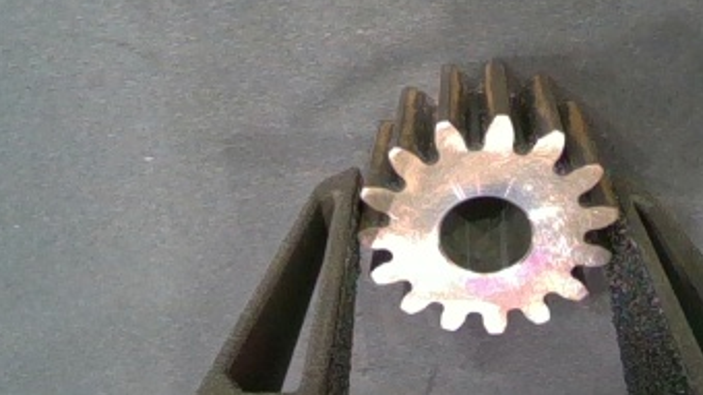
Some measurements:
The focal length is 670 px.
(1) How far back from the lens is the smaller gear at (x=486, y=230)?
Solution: 118 mm.
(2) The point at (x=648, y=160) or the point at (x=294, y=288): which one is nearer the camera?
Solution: The point at (x=294, y=288).
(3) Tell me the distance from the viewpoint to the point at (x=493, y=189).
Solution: 106 mm.
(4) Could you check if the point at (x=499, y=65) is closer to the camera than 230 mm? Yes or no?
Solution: Yes.
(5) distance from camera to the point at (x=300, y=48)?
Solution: 122 mm.
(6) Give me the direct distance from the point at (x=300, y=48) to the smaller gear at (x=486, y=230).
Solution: 46 mm.
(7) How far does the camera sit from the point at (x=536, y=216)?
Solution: 108 mm.
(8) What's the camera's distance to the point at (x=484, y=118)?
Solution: 107 mm.
